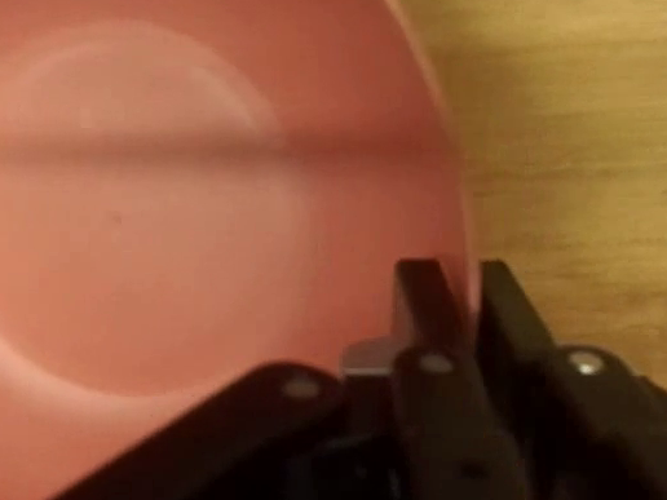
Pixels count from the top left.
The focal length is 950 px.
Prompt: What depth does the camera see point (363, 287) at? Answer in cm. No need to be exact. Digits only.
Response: 20

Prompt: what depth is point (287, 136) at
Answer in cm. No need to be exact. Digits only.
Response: 20

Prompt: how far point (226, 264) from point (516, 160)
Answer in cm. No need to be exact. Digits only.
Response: 7

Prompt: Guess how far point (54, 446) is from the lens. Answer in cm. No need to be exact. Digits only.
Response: 21

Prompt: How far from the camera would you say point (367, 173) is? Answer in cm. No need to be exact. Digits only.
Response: 19

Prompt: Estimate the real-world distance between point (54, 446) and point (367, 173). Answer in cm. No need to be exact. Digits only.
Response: 9

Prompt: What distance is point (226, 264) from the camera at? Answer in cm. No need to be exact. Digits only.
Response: 21

